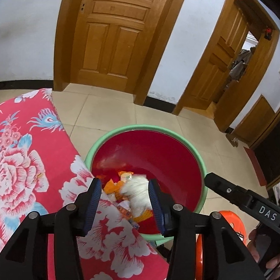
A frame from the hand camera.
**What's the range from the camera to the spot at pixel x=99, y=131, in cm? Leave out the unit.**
98.0

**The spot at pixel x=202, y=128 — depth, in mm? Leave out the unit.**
1568

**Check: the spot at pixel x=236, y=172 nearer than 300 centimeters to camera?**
yes

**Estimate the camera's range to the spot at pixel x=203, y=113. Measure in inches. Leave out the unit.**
73.6

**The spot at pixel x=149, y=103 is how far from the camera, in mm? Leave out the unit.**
1381

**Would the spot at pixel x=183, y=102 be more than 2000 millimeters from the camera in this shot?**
no

